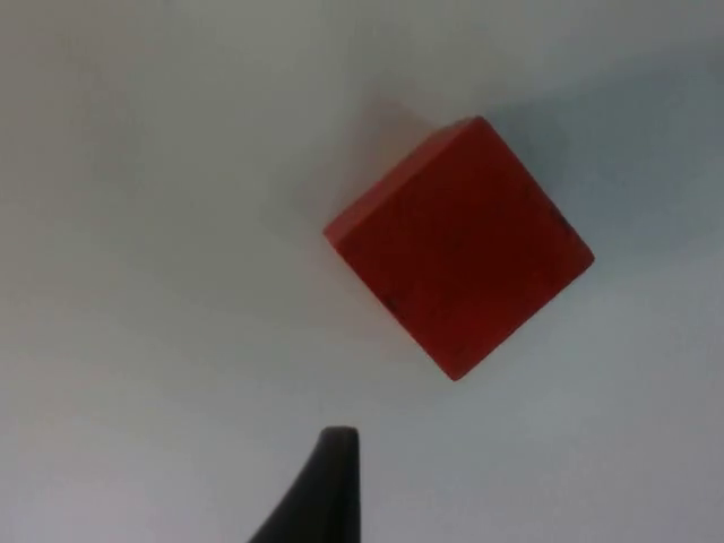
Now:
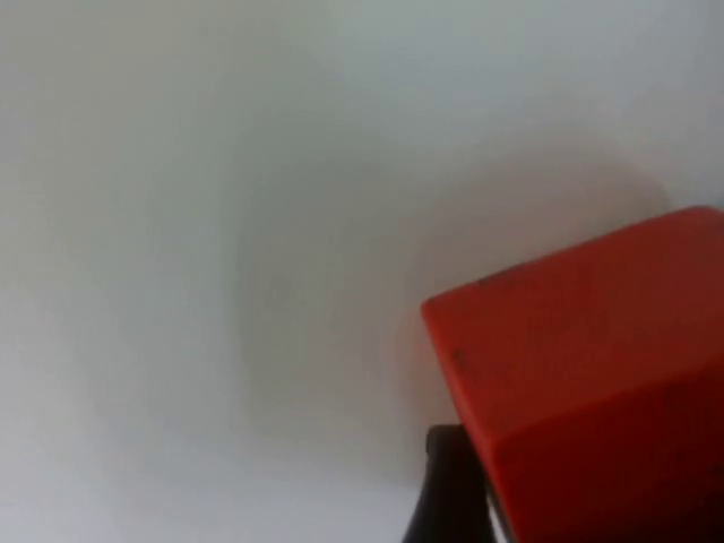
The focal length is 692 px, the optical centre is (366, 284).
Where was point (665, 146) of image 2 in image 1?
[444, 109]
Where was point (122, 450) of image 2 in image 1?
[187, 329]
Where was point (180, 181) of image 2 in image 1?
[190, 176]
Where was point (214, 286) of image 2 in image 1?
[218, 229]
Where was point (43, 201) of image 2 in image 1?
[125, 199]
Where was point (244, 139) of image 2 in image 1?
[219, 149]
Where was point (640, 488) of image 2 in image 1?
[407, 250]
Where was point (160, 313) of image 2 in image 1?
[193, 249]
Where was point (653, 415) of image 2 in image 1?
[401, 214]
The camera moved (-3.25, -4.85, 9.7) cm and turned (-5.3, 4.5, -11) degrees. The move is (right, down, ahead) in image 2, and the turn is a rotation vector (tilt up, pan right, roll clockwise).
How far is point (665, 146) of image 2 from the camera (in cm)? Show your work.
Same point in image 1: (444, 109)
Lens distortion: small
Corrected for the turn = (444, 109) rotated by (5.3, -4.5, 11) degrees = (430, 55)
Parallax in x = 430 − 665 = -235 px
Pixels from centre = 430 − 366 = 64 px
Depth = (focal length × move right − pixels from centre × move ahead) / parallax = (692 × (-3.25) − 64 × 9.7) / (-235) = (-2249 − 620.8) / (-235) = -2869.8 / (-235) = 12.2 cm
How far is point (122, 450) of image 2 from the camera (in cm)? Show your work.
Same point in image 1: (187, 329)
Lens distortion: small
Corrected for the turn = (187, 329) rotated by (5.3, -4.5, 11) degrees = (129, 224)
Parallax in y = 224 − 450 = -226 px
Pixels from centre = 224 − 284 = -60 px
Depth = (focal length × move down − pixels from centre × move ahead) / parallax = (692 × (-4.85) − (-60) × 9.7) / (-226) = (-3356.2 − (-582)) / (-226) = -2774.2 / (-226) = 12.3 cm
